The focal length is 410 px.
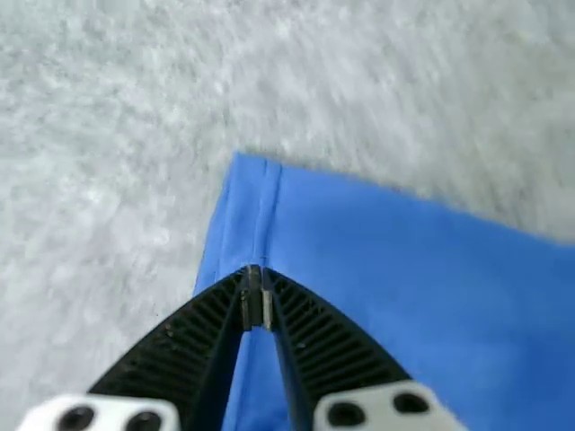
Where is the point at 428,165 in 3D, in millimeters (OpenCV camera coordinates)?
(54, -16, 146)

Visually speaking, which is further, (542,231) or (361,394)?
(542,231)

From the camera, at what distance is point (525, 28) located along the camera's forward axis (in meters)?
0.141

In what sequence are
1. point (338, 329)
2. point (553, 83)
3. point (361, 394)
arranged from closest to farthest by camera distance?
point (361, 394) → point (338, 329) → point (553, 83)

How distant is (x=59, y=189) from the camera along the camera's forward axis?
0.151 metres

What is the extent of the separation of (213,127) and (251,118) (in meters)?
0.014

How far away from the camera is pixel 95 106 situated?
15.0 cm

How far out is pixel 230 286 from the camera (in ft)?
0.380

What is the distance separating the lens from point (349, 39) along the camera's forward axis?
14.4cm

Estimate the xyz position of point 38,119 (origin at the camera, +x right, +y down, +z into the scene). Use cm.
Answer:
(-8.8, -3.4, 15.1)

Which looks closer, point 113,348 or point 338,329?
point 338,329

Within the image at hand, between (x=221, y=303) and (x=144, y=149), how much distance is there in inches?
2.76

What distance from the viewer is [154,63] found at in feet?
0.487

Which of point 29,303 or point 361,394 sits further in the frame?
point 29,303

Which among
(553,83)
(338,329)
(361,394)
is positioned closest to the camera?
(361,394)

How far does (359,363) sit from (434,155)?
3.47 inches

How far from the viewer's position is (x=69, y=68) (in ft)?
0.495

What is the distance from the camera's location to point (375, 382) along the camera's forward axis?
8.1 centimetres

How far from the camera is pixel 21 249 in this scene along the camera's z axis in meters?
0.156

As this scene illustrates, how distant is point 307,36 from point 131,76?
0.065m

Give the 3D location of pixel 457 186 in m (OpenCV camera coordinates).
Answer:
(0.065, -0.009, 0.147)

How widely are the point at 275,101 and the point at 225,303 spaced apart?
0.246 feet

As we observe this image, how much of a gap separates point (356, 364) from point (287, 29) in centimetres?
11.3
